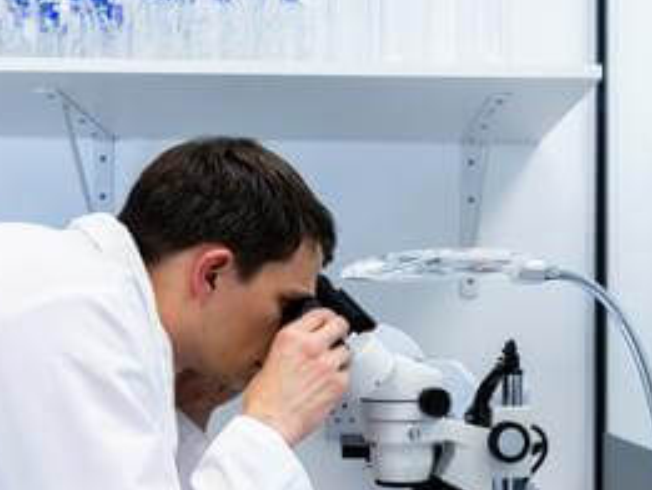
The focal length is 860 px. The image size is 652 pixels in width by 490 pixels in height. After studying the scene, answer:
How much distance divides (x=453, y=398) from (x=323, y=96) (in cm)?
49

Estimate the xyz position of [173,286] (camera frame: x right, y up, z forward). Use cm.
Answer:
(-18, -5, 104)

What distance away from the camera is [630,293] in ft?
4.92

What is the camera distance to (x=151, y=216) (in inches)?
41.2

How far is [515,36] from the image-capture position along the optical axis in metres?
1.64

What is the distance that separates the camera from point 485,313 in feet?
5.18

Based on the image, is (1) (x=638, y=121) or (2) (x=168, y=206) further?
(1) (x=638, y=121)

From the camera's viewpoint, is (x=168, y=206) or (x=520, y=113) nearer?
(x=168, y=206)

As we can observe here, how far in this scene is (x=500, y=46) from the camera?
49.3 inches

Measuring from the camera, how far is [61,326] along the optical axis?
2.61ft

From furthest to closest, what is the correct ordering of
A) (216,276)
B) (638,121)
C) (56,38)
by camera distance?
1. (638,121)
2. (56,38)
3. (216,276)

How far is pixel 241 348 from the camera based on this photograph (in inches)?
42.3

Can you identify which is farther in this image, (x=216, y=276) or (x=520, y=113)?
(x=520, y=113)

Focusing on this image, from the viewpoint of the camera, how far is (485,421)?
1118mm

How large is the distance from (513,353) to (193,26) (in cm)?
66

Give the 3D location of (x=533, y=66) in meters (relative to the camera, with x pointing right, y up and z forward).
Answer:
(0.28, 0.24, 1.19)

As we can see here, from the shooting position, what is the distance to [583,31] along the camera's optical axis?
64.8 inches

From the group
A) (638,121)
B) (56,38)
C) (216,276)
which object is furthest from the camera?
(638,121)

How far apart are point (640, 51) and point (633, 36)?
40 mm

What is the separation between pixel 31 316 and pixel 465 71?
67 centimetres

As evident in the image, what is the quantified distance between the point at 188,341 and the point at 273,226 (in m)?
0.17

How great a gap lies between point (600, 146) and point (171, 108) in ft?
2.54

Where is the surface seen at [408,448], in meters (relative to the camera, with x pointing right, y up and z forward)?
(0.11, -0.26, 1.09)
